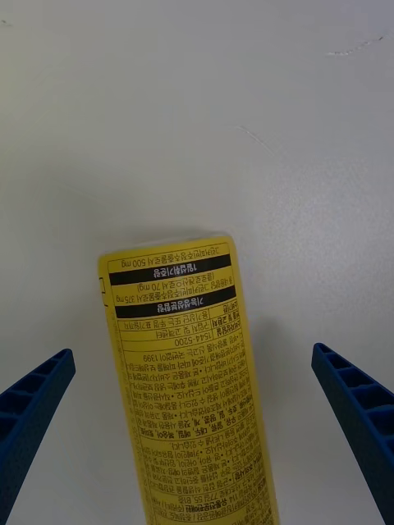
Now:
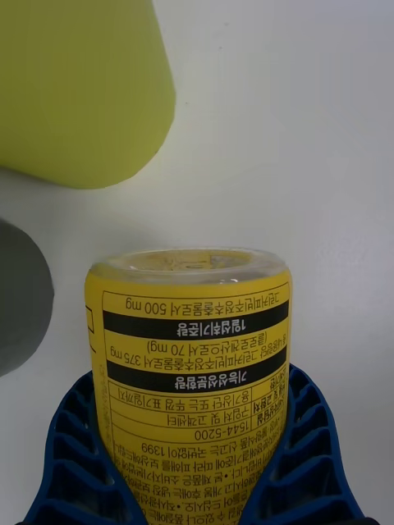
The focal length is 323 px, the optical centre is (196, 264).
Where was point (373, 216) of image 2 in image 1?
[302, 162]
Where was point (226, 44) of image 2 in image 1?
out of view
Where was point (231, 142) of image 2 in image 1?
[89, 79]
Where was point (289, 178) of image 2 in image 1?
[179, 123]
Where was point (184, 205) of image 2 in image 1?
[38, 185]
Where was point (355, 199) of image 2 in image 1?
[275, 141]
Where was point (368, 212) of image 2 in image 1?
[296, 157]
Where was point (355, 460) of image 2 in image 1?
[320, 496]
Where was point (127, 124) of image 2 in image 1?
out of view
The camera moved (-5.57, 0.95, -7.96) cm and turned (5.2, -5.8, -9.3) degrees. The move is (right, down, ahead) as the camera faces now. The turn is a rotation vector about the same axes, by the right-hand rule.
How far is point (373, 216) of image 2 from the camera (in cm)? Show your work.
Match in image 1: (302, 162)
Lens distortion: small
With the camera's turn undone = (302, 162) rotated by (-5.2, 5.8, 9.3) degrees = (350, 211)
Shift in x = 350 - 373 = -23 px
Pixels from centre = 350 - 196 = 154 px
Depth = (focal length · move right - pixels from centre · move ahead) / shift = (323 · (-5.57) - 154 · (-7.96)) / (-23) = (-1799.11 - (-1225.84)) / (-23) = -573.27 / (-23) = 24.9 cm
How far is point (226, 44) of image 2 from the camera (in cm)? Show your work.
Match in image 1: out of view, so can't triangulate
Estimated depth ≈ 27.9 cm
